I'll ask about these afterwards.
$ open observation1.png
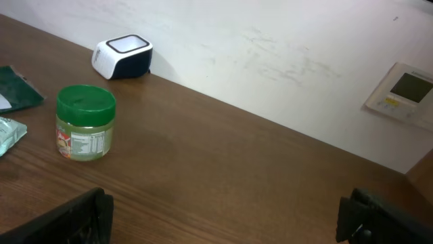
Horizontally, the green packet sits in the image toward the left.
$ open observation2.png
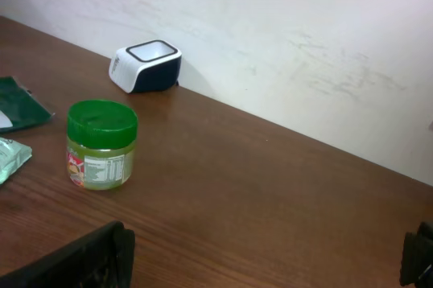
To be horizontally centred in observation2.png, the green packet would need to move right.
